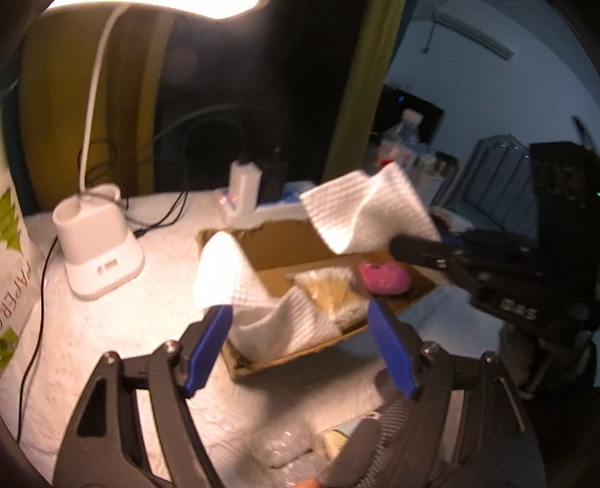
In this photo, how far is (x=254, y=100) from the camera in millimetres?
654

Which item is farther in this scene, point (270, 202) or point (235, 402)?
point (270, 202)

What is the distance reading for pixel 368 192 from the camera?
0.133 meters

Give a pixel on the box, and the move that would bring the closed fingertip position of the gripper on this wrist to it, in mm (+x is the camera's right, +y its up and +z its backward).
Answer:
(285, 243), offset (-13, 33, -125)

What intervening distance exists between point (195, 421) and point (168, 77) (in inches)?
27.03

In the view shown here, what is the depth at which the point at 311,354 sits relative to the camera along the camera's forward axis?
0.207m

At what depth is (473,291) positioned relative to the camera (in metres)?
0.095

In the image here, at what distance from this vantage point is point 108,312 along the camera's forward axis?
16.5 centimetres

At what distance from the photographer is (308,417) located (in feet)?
0.515

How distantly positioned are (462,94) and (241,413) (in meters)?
2.399

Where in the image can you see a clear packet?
(330, 292)

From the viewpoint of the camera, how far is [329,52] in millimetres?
664

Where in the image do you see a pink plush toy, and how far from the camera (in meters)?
(382,277), 0.264 meters

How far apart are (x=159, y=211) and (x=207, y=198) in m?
0.083

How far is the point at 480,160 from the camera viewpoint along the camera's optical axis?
1.491m

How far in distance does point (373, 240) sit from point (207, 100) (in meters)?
0.660

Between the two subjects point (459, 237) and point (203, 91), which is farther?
point (203, 91)

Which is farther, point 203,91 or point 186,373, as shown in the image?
point 203,91

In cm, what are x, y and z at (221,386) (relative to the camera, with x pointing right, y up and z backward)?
(-6.5, -12.2, -16.0)

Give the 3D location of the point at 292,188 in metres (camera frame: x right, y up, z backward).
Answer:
(-0.009, 0.094, -0.395)
